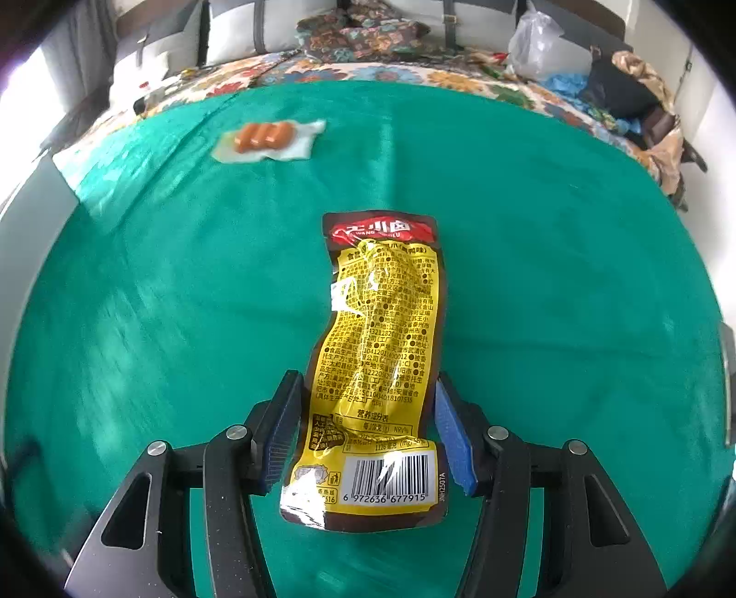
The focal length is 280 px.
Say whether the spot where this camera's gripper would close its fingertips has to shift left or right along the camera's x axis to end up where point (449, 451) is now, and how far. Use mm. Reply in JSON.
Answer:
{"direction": "right", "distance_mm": 26}

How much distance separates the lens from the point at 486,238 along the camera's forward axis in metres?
0.16

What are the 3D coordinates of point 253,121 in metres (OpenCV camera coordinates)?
(-0.119, -0.197, 0.241)

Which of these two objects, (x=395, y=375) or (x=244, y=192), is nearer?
(x=395, y=375)

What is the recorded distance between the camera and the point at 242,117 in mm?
249

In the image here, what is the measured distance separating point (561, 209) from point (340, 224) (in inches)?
6.93

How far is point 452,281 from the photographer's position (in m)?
0.14

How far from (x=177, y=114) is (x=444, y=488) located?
1.709 ft

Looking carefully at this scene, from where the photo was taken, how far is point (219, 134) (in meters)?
0.23

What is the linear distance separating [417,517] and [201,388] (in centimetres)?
11.0

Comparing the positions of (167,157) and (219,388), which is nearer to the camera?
(219,388)

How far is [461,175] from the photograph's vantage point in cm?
18.7

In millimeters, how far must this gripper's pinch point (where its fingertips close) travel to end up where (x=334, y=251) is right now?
63

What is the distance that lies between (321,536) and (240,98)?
45.1 centimetres

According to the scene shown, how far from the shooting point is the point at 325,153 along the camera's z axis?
0.20 meters

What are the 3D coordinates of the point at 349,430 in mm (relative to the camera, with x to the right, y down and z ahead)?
(-5, 43, 92)

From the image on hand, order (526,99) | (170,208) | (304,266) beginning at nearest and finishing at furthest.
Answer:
1. (304,266)
2. (170,208)
3. (526,99)

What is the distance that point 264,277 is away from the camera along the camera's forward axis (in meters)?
0.15

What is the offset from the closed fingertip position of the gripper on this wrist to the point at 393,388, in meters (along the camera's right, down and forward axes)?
(0.009, -0.007, -0.031)

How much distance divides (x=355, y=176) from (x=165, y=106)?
86.2cm

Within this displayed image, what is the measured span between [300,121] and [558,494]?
314 millimetres

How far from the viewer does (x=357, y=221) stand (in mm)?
134

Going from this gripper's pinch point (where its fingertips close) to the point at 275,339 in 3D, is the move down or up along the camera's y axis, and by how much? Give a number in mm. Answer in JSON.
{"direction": "up", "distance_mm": 21}

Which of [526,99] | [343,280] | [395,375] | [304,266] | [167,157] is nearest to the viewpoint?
[395,375]

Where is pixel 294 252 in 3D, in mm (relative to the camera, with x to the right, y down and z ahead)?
(-39, -30, 153)

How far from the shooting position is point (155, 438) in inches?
4.04

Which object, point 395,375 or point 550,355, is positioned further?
point 550,355
